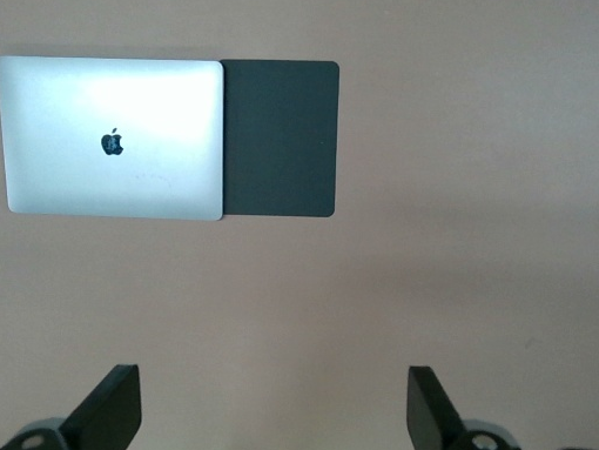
Tell me if the laptop lid at (108, 136) would slide into a 0.3 m opening without touching the sides. True or false? True
Please, the length of the laptop lid at (108, 136)? Measure in metres. The span of the laptop lid at (108, 136) along its longest direction is 0.304 m.
If I'm looking through this camera, how far away is the laptop lid at (108, 136)? Measure in metres. Seen from the camera, the laptop lid at (108, 136) lies at a depth of 0.612 m.
